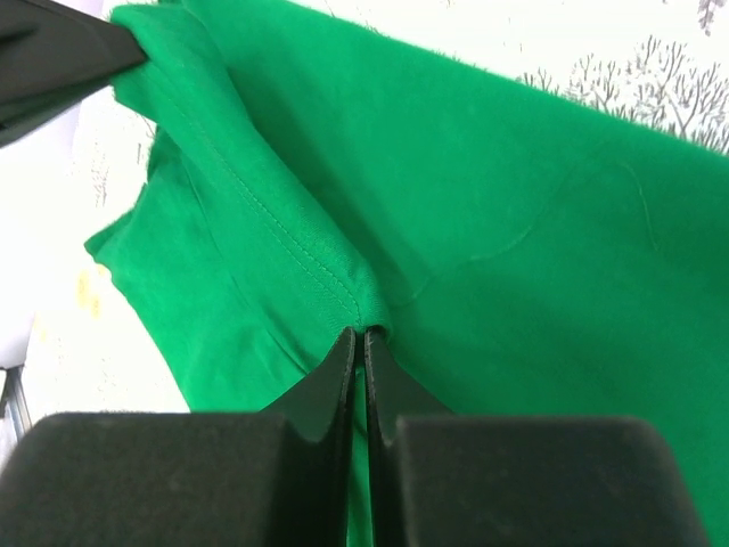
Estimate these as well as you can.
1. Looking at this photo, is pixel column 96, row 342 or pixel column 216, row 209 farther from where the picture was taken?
Pixel column 96, row 342
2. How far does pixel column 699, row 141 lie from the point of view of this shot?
11.1cm
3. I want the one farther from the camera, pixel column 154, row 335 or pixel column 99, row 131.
Pixel column 99, row 131
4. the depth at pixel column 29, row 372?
54.7cm
